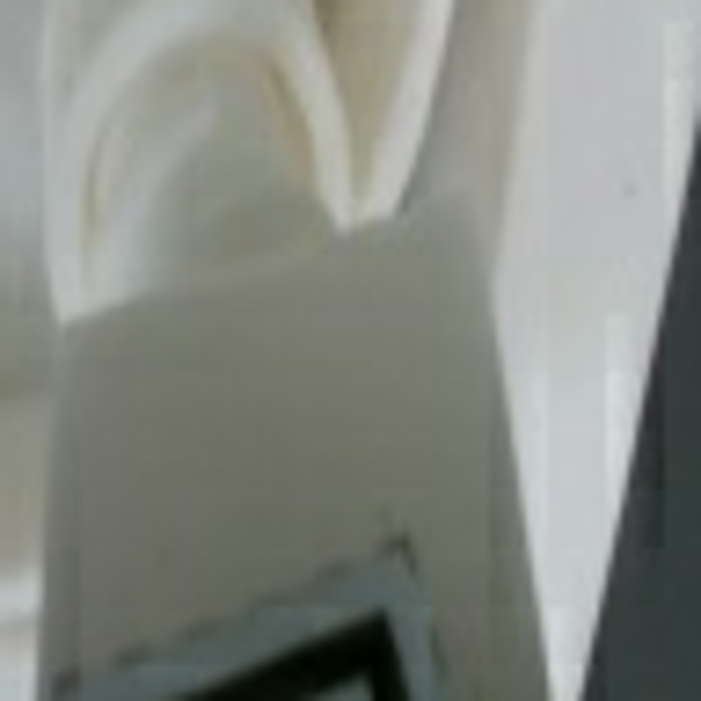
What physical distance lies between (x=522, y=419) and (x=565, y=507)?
1.0 cm

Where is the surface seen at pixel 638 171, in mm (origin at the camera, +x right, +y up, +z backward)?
(31, 11, -129)

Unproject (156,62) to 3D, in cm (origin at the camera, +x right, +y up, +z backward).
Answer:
(-1.7, 1.4, -9.9)

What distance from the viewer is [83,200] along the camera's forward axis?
10.1cm

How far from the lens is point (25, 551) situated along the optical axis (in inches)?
5.12

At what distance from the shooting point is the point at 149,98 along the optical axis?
0.322ft

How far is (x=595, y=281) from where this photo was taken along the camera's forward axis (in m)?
0.13

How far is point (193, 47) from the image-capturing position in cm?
9.9

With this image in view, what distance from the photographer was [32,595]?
0.422 ft

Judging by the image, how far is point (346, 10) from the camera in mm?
131

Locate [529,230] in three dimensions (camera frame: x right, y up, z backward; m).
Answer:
(0.019, 0.008, -0.129)

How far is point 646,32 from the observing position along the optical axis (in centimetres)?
12.3

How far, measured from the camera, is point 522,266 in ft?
0.43

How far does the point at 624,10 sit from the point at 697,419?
0.07 metres
